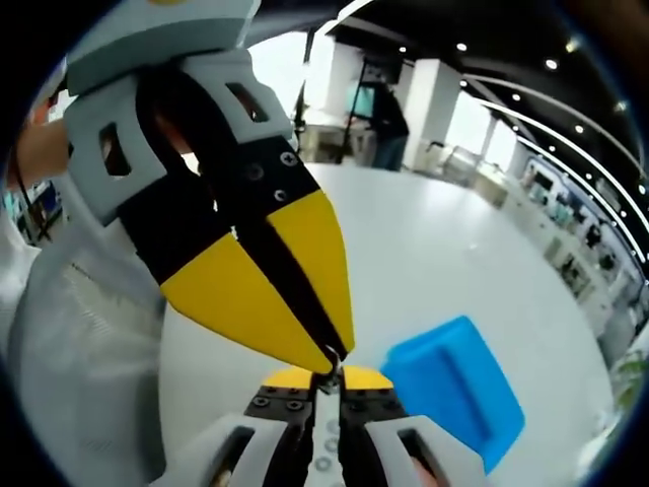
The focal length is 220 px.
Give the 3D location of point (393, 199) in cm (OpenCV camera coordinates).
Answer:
(18.2, -16.0, 54.9)

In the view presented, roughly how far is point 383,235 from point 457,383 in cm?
29.0

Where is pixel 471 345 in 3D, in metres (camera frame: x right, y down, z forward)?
(0.170, 0.103, 0.197)

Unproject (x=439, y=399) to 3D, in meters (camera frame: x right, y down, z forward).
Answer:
(0.127, 0.160, 0.180)

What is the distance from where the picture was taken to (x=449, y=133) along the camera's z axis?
10.174ft

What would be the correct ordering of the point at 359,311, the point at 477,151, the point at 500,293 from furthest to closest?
the point at 477,151
the point at 500,293
the point at 359,311

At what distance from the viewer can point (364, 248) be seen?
0.36 m

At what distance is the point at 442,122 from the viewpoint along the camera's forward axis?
2.81m

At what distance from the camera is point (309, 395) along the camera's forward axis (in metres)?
0.07

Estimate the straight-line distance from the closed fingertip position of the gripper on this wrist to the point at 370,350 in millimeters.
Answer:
118

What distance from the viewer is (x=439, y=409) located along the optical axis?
0.558ft

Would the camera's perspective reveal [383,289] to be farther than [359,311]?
Yes

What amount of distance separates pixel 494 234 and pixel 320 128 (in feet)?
5.62

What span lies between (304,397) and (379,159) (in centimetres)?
210.5

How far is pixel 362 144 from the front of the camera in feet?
6.46

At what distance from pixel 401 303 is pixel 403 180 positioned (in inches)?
22.49

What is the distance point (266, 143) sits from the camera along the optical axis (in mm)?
60

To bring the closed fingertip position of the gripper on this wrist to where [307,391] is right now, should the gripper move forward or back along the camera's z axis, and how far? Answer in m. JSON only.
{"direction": "back", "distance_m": 0.052}

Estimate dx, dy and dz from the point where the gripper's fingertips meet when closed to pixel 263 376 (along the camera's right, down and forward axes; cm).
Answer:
(-6.8, 5.6, 5.7)

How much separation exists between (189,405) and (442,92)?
165.40 inches

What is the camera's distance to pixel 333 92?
2807 millimetres

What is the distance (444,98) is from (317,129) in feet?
8.85

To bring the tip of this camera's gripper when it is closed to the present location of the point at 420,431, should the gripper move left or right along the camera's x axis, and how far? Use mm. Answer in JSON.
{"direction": "right", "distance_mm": 25}

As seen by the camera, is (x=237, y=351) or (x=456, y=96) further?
(x=456, y=96)

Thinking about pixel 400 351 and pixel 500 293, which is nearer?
pixel 400 351

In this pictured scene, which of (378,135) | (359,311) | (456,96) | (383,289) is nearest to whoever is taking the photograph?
(359,311)

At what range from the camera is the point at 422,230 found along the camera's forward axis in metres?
0.45
